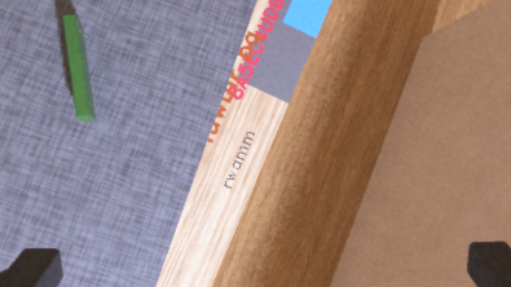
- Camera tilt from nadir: 11°
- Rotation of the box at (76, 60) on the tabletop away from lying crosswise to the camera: 79°
